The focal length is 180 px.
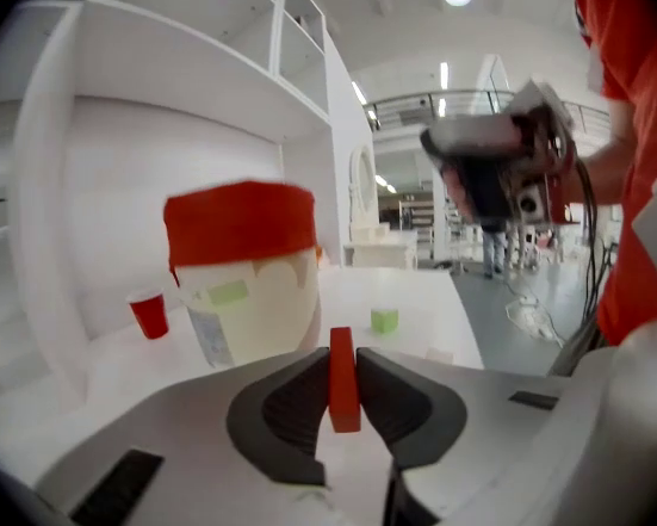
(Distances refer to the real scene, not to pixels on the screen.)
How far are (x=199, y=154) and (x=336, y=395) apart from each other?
1.967 ft

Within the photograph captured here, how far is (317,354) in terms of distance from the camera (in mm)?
96

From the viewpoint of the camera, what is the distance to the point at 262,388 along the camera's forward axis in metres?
0.061

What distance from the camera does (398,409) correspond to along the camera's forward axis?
63 millimetres

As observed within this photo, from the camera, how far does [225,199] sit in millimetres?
129

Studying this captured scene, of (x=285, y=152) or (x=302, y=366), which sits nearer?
(x=302, y=366)

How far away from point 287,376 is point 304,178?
66.1 centimetres

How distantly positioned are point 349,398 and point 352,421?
0.014 meters

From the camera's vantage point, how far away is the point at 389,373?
7.2 cm

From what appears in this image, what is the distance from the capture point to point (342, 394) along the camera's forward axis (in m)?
0.088

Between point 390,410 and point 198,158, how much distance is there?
2.017ft

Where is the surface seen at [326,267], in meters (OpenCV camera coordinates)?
(-0.008, 0.017, 0.630)

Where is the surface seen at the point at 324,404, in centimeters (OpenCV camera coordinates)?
(-0.2, 8.2, 8.9)

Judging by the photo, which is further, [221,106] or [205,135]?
[205,135]

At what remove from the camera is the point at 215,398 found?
51 mm

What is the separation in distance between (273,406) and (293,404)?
0.014m

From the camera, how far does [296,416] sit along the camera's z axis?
0.066m

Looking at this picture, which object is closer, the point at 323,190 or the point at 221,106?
the point at 221,106

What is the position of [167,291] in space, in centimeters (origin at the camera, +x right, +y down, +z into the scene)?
(-38.1, 6.9, 34.2)

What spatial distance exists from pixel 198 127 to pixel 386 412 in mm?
643

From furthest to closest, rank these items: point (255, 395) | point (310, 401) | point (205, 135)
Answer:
point (205, 135)
point (310, 401)
point (255, 395)

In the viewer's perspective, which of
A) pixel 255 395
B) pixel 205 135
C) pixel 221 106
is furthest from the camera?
pixel 205 135

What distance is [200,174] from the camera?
40.5 cm
